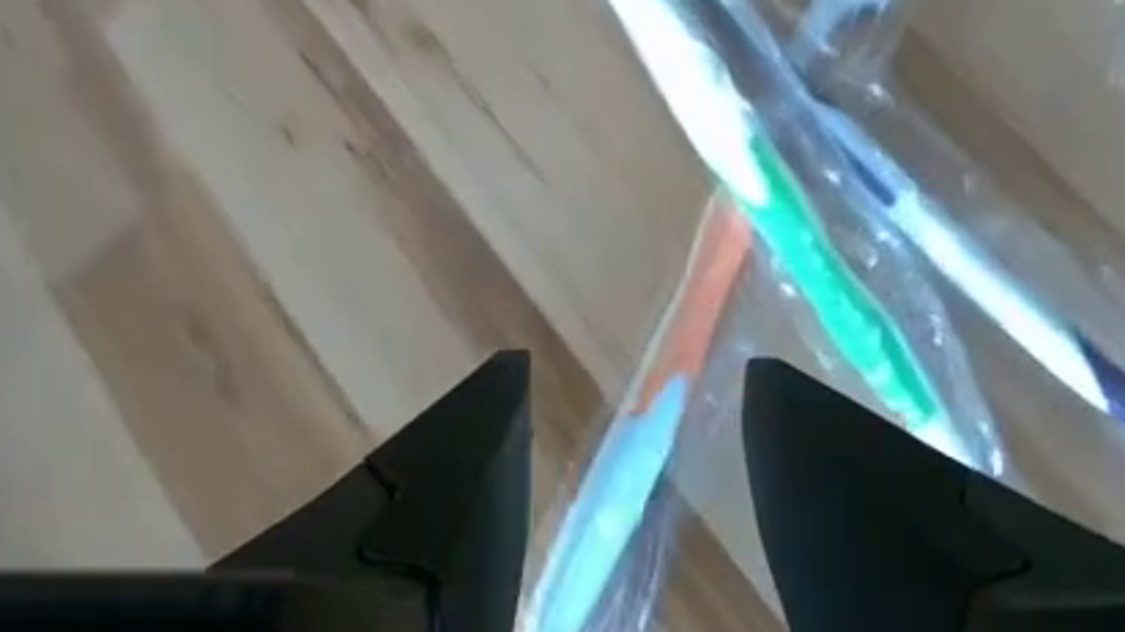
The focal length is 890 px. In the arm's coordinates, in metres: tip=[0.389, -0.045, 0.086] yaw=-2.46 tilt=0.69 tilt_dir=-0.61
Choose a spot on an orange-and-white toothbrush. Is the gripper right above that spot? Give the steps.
Orange-and-white toothbrush: at (644, 422)
Spot straight below the gripper: (695, 462)
Offset right in the picture ≈ -0.009 m
Offset up in the picture ≈ 0.008 m
Picture right, in the arm's axes = (cos(yaw), sin(yaw)) = (cos(-2.46), sin(-2.46)) = (-0.777, -0.630)
Picture up, in the arm's axes = (-sin(yaw), cos(yaw)) = (0.630, -0.777)
Move = offset right × picture right + offset up × picture up = -0.009 × (-0.777, -0.630) + 0.008 × (0.630, -0.777) = (0.012, -0.001) m
Goal = tip + move = (0.389, -0.045) + (0.012, -0.001) = (0.401, -0.046) m
Distance to move = √(0.012² + (-0.001)²) = 0.012 m
Lined up (within 0.02 m)? 0.012 < 0.02, so yes
